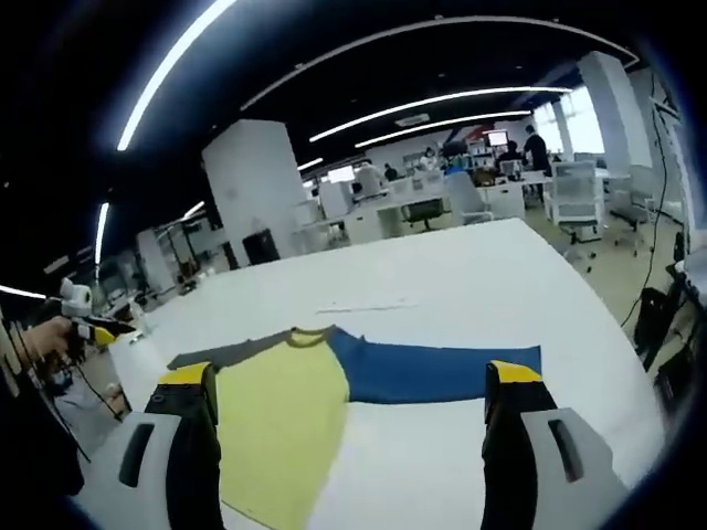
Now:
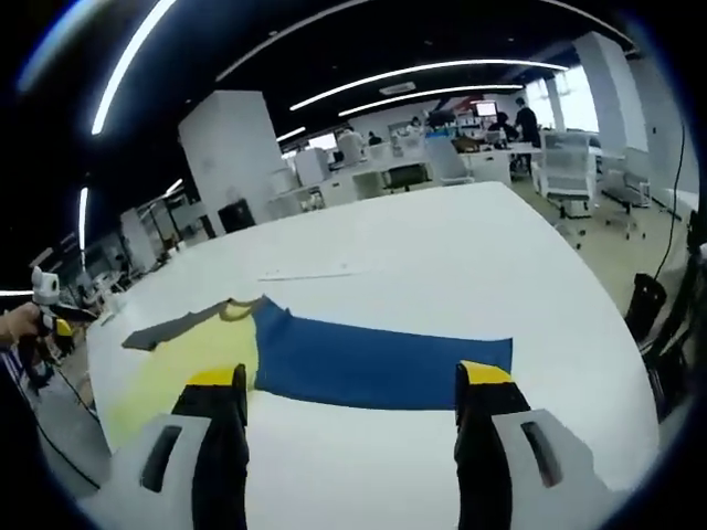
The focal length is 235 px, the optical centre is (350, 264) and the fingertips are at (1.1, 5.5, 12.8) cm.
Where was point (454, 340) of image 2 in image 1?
[496, 351]
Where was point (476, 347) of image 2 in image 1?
[510, 355]
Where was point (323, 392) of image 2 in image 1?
[403, 400]
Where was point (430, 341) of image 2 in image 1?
[479, 353]
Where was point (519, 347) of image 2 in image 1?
[546, 356]
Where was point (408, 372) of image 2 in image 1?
[466, 376]
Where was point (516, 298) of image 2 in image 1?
[538, 319]
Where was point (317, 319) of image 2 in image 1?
[389, 343]
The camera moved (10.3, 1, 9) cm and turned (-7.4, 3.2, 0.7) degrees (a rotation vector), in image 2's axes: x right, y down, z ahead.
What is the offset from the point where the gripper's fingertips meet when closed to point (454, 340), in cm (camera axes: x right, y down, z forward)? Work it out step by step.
Match in image 1: (496, 351)
Lens distortion: too large to triangulate
Estimated depth ≈ 24.7 cm
Right of the camera ≈ 12.3 cm
Down from the camera ≈ 9.0 cm
Offset = (right, down, depth) − fingertips = (12.3, 9.0, 24.7) − (1.1, 5.5, 12.8) = (11.2, 3.5, 11.9) cm
Would the fingertips close on that exact spot? no
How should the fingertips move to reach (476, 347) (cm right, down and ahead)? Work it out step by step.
Match in image 1: (510, 355)
Lens distortion: too large to triangulate
Estimated depth ≈ 22.6 cm
Right of the camera ≈ 14.4 cm
Down from the camera ≈ 9.4 cm
Offset = (right, down, depth) − fingertips = (14.4, 9.4, 22.6) − (1.1, 5.5, 12.8) = (13.3, 3.9, 9.8) cm
Would the fingertips close on that exact spot? no
